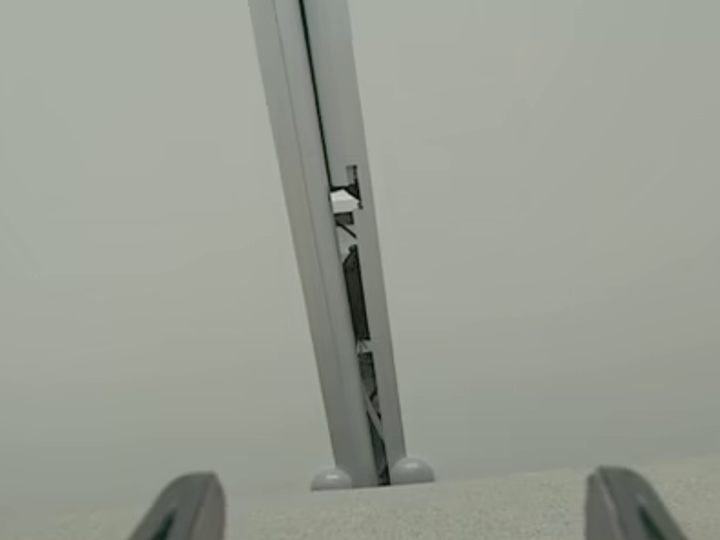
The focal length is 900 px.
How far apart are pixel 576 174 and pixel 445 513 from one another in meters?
0.348

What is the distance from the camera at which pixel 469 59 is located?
27.48 inches

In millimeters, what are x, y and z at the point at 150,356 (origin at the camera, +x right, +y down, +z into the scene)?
(-178, 76, 776)

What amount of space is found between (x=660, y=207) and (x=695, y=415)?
0.185 m

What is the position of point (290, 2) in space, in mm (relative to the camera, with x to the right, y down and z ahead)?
(-51, -198, 700)

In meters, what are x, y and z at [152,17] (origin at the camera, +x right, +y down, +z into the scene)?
(-0.155, -0.187, 0.702)

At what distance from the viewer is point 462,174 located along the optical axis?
2.370 feet

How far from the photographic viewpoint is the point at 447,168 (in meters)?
0.723

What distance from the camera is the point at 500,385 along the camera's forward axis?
0.769 meters

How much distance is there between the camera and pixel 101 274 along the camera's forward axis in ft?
2.488

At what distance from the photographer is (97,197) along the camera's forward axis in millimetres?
742

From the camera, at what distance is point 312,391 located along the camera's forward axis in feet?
2.541

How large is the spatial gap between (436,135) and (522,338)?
0.599ft

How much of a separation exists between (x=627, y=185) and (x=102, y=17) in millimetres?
421

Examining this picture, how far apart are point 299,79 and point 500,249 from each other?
207mm

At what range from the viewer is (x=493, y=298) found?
0.749 m

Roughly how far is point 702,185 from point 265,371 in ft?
1.263

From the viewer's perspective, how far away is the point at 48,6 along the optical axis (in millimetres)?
706
